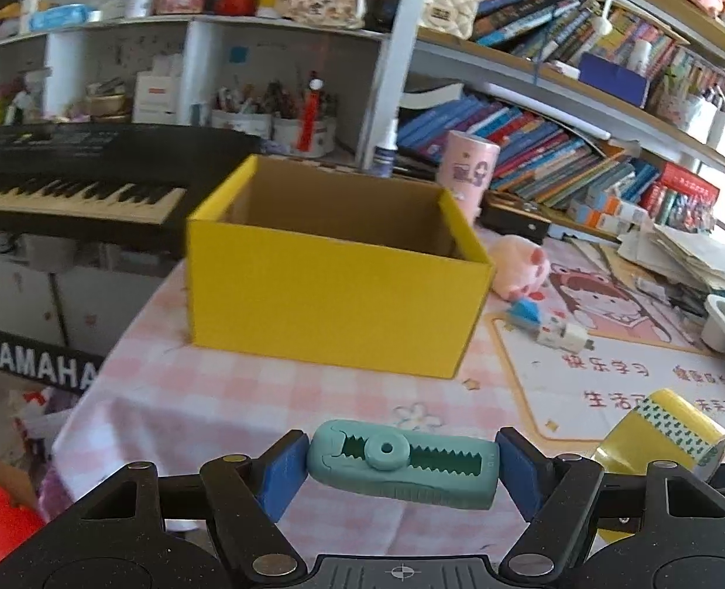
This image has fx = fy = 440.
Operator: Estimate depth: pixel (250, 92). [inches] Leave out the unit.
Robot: 35.6
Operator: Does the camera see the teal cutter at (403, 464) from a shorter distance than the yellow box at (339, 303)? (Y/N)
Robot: Y.
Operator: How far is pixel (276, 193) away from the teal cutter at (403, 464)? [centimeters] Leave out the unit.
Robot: 43.7
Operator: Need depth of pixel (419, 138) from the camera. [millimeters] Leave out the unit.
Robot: 836
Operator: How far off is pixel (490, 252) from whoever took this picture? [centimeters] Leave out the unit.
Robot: 54.0
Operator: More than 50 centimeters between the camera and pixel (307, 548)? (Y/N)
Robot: N.
